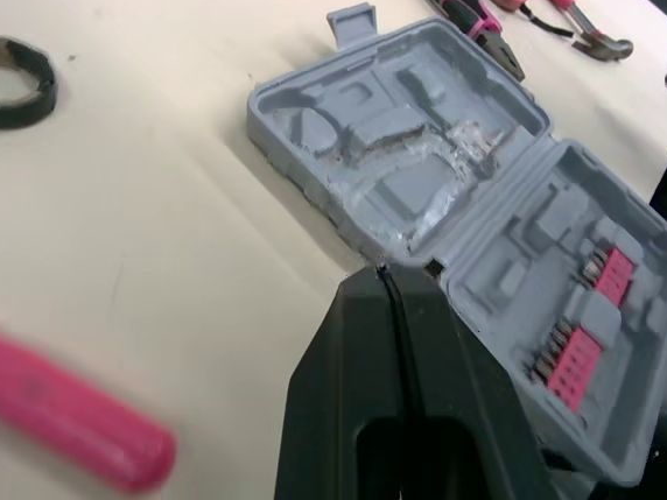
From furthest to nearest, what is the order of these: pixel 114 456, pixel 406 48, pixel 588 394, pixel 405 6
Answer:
pixel 405 6
pixel 406 48
pixel 588 394
pixel 114 456

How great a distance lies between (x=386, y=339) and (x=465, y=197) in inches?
8.17

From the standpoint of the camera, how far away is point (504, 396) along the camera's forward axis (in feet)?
0.200

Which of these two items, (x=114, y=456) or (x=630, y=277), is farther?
(x=630, y=277)

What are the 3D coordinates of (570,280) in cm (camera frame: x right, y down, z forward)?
(13.5, 1.7, 25.4)

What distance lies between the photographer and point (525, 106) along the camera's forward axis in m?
0.319

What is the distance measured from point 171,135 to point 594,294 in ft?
0.757

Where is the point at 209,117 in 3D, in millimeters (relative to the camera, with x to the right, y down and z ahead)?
(-63, -67, 230)

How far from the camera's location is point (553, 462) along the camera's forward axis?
198mm

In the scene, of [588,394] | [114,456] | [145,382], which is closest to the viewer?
[114,456]

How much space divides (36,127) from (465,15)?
1.073ft

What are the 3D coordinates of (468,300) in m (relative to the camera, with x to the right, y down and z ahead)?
(0.065, 0.024, 0.218)

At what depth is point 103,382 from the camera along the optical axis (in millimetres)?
156

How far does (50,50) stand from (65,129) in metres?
0.050

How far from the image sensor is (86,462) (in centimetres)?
13.4

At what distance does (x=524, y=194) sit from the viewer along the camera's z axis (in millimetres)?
263

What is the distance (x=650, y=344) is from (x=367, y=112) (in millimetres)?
203

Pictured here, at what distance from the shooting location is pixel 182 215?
0.199 meters

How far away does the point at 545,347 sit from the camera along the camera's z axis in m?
0.222

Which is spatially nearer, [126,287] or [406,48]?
[126,287]

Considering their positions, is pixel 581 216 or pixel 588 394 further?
pixel 581 216

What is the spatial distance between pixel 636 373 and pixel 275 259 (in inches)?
7.68

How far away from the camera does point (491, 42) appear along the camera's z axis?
0.366 metres
